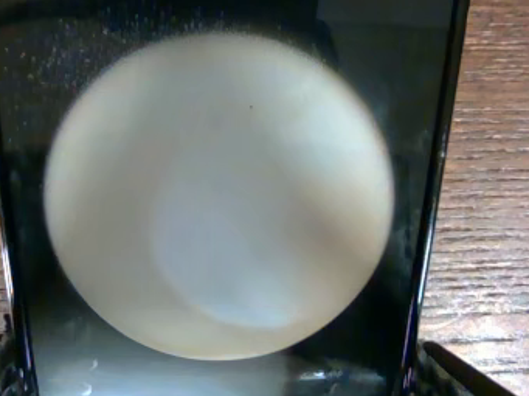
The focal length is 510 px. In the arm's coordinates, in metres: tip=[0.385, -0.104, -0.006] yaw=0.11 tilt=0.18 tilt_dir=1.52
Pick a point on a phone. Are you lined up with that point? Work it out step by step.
Phone: at (217, 219)
Going straight down, the gripper lands at: (221, 366)
Gap right in the picture: about -0.001 m
Gap up in the picture: about 0.029 m
Picture right, in the arm's axes = (cos(yaw), sin(yaw)) = (cos(0.11), sin(0.11)) = (0.994, 0.110)
Picture up, in the arm's axes = (-sin(yaw), cos(yaw)) = (-0.110, 0.994)
Move = gap right * picture right + gap up * picture up = -0.001 * (0.994, 0.110) + 0.029 * (-0.110, 0.994) = (-0.004, 0.029) m
New position = tip + move = (0.385, -0.104) + (-0.004, 0.029) = (0.381, -0.075) m
Length of the move = sqrt((-0.004)^2 + 0.029^2) = 0.029 m
Lined up (within 0.02 m)? 0.029 >= 0.02, so no
